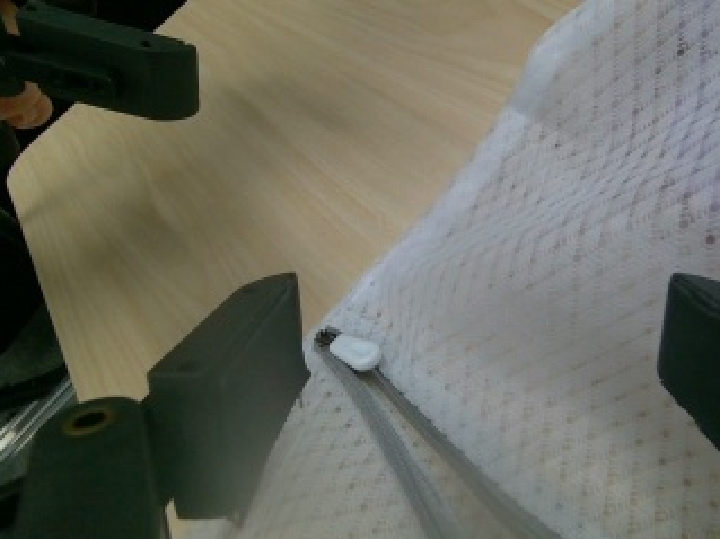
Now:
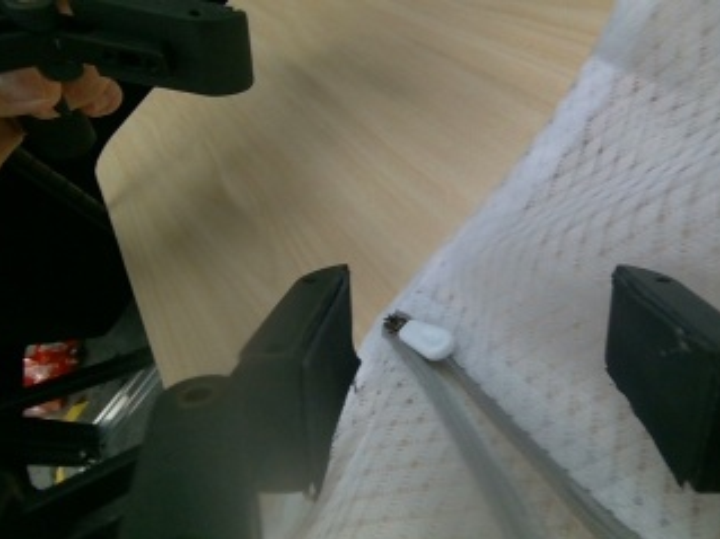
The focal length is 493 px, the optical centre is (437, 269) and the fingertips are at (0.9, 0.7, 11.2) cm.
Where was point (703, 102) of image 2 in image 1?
[595, 151]
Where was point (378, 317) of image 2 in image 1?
[310, 332]
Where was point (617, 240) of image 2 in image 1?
[522, 263]
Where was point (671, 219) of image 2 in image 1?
[565, 247]
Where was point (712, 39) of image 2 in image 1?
[601, 100]
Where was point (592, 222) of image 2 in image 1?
[502, 247]
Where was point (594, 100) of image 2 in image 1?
[509, 143]
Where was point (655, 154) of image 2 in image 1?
[557, 192]
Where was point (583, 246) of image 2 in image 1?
[495, 269]
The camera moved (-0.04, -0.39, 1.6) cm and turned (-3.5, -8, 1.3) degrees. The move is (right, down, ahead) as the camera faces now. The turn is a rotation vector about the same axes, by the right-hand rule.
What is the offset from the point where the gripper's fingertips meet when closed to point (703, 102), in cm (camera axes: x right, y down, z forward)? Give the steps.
Match in image 1: (595, 151)
Lens distortion: small
Corrected for the turn = (595, 151) rotated by (3.5, 8, -1.3) degrees = (675, 106)
Shift in x = 675 - 703 = -28 px
Pixels from centre = 675 - 437 = 238 px
Depth = (focal length * move right - pixels from centre * move ahead) / shift = (493 * (-0.04) - 238 * 1.6) / (-28) = (-19.72 - 380.8) / (-28) = -400.52 / (-28) = 14.3 cm
Right of the camera = (x - centre x) * depth / focal length = (703 - 437) * 14.3 / 493 = 7.7 cm
Down from the camera = (y - centre y) * depth / focal length = (102 - 269) * 14.3 / 493 = -4.8 cm
Offset = (right, down, depth) - fingertips = (7.7, -4.8, 14.3) - (0.9, 0.7, 11.2) = (6.8, -5.5, 3.1) cm
Would the fingertips close on that exact spot? no
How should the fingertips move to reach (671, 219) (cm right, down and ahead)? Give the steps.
Match in image 1: (565, 247)
Lens distortion: small
Corrected for the turn = (565, 247) rotated by (3.5, 8, -1.3) degrees = (642, 211)
Shift in x = 642 - 671 = -29 px
Pixels from centre = 642 - 437 = 205 px
Depth = (focal length * move right - pixels from centre * move ahead) / shift = (493 * (-0.04) - 205 * 1.6) / (-29) = (-19.72 - 328) / (-29) = -347.72 / (-29) = 12.0 cm
Right of the camera = (x - centre x) * depth / focal length = (671 - 437) * 12.0 / 493 = 5.7 cm
Down from the camera = (y - centre y) * depth / focal length = (219 - 269) * 12.0 / 493 = -1.2 cm
Offset = (right, down, depth) - fingertips = (5.7, -1.2, 12.0) - (0.9, 0.7, 11.2) = (4.8, -1.9, 0.8) cm
Would the fingertips close on that exact spot? maybe
